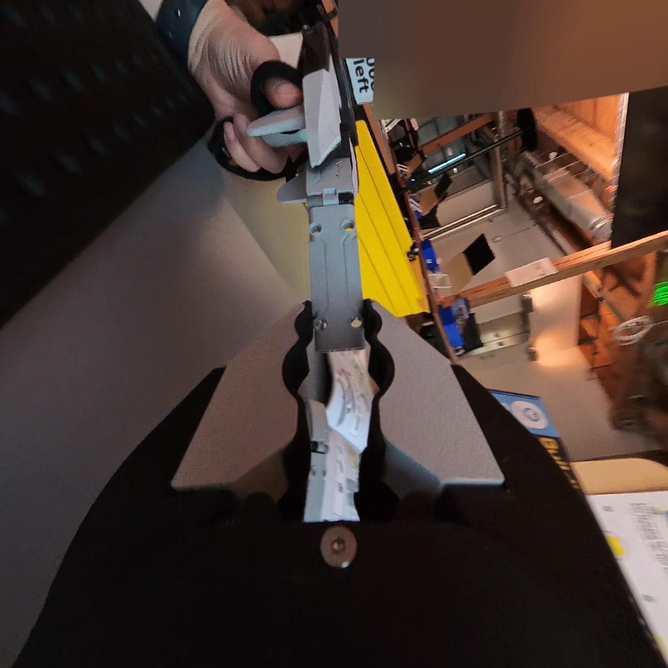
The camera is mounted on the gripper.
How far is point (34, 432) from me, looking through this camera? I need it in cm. ~11.2 centimetres
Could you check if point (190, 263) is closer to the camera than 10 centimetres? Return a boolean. false
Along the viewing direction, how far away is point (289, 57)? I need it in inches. ~42.6 inches
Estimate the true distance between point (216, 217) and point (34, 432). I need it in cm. ~18.2 centimetres
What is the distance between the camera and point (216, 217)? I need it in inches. ~9.6 inches
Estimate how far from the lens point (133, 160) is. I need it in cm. ~16.3 centimetres
